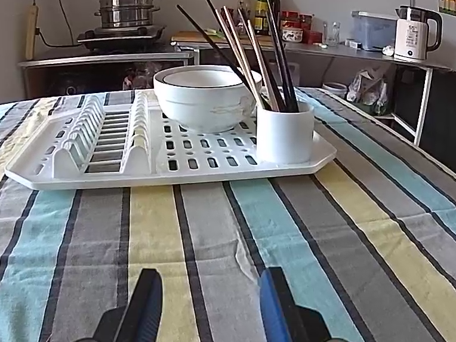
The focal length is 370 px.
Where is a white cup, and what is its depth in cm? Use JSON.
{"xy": [285, 135], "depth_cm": 39.9}
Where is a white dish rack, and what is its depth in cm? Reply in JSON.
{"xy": [96, 143], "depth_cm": 47.5}
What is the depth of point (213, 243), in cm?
30.0
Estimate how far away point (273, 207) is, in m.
0.350
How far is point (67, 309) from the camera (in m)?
0.228
